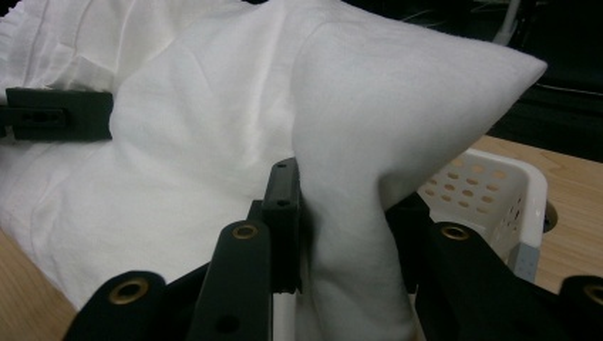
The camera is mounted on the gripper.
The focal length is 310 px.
nearer the camera? the basket at (499, 192) or the cloth at (356, 235)
Tell me briefly.
The cloth, I think.
Can you tell me which is farther away, the spot at pixel (269, 71) or the spot at pixel (29, 269)? Tell me briefly.
The spot at pixel (29, 269), by depth.
Quick one: depth of the spot at pixel (54, 104)? Tell me briefly.
Roughly 0.130 metres.
What's the 3D distance the cloth at (356, 235) to the basket at (499, 192)? Tell me briefly.
About 0.224 metres.
